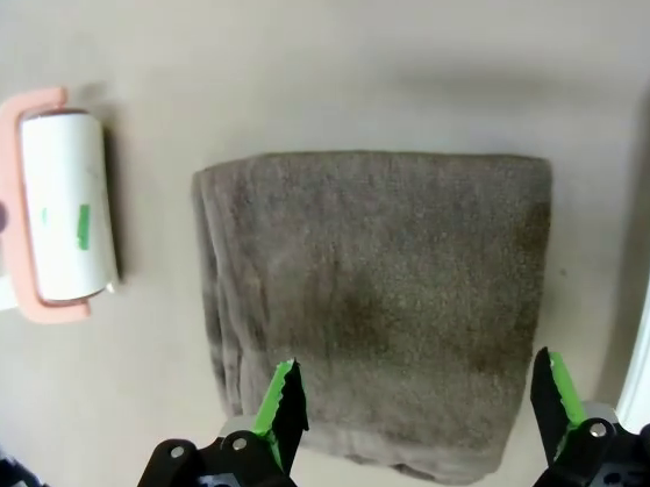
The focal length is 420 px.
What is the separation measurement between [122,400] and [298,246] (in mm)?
210

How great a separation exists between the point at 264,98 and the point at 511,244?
12.9 cm

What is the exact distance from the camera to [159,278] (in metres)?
0.241

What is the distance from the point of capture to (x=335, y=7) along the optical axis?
0.564 ft

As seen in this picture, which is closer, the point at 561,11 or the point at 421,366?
the point at 561,11

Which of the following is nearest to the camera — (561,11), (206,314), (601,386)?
(561,11)

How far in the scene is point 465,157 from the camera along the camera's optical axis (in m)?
0.159

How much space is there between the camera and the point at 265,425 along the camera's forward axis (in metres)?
0.101

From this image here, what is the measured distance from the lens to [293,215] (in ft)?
0.607

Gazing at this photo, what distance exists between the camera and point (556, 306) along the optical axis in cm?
16.7

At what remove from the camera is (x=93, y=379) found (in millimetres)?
295

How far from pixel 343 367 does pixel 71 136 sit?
7.41 inches

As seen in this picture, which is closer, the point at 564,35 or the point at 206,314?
the point at 564,35

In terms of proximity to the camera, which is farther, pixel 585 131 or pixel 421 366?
pixel 421 366

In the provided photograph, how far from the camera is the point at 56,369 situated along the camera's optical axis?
12.46 inches

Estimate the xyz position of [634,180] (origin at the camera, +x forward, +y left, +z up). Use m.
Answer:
(0.144, -0.130, 0.026)

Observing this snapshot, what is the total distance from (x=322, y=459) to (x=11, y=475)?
247.7cm

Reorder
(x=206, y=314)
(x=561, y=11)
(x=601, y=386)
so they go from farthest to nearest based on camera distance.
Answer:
(x=206, y=314) > (x=601, y=386) > (x=561, y=11)

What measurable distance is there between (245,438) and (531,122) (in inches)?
6.09

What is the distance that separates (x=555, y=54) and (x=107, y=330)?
0.313 m

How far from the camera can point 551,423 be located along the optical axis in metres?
0.101

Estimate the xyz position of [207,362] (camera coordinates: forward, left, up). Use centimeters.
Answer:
(24.2, 7.1, -7.1)

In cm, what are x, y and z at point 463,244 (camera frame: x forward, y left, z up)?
(16.5, -5.6, 0.0)
